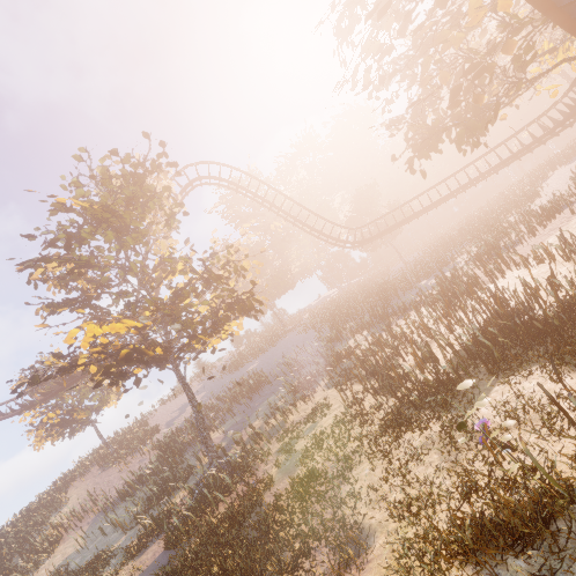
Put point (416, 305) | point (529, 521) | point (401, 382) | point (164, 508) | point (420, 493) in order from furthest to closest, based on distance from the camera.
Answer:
1. point (416, 305)
2. point (164, 508)
3. point (401, 382)
4. point (420, 493)
5. point (529, 521)

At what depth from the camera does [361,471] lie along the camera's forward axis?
10765 mm

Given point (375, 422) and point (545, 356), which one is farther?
point (375, 422)

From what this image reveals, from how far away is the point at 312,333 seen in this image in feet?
123

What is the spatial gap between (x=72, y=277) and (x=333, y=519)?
586 inches

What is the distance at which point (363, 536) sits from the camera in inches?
331

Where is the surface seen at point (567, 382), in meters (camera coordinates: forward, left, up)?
(8.70, -6.88, -2.33)

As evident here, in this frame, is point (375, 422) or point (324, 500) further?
point (375, 422)

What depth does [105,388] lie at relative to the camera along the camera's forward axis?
3724cm

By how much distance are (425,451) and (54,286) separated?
1767 centimetres

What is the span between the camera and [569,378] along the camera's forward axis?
876cm

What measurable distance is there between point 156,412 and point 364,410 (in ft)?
132

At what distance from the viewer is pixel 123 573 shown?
1450cm

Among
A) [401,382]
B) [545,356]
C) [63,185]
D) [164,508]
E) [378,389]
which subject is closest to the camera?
[545,356]

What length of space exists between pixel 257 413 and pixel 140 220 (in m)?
12.9

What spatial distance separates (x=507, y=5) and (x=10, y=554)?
138 ft

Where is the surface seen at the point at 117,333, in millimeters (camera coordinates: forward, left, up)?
(16969, 7626, -2099)

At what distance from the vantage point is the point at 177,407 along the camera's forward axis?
145ft

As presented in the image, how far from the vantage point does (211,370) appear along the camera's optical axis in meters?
55.6

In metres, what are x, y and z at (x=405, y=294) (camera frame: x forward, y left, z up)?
(29.77, -9.64, -0.58)

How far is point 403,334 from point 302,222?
1942 cm

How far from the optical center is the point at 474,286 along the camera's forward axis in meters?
18.8
